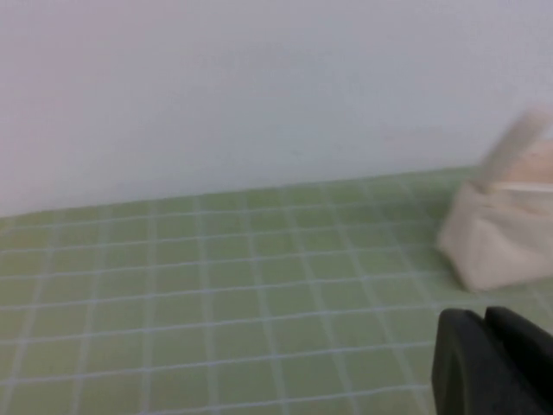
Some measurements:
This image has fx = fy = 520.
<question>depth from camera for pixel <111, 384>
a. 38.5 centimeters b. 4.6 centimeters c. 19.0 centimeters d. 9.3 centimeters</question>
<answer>a.</answer>
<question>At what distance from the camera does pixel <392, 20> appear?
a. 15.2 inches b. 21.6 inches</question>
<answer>b.</answer>
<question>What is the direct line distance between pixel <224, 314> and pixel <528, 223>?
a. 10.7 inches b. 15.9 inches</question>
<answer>a.</answer>
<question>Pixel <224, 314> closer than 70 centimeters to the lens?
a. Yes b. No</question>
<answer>a.</answer>
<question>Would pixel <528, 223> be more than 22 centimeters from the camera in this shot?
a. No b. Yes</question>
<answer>b.</answer>
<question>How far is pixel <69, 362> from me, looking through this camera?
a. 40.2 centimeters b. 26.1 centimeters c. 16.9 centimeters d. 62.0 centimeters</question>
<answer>a.</answer>
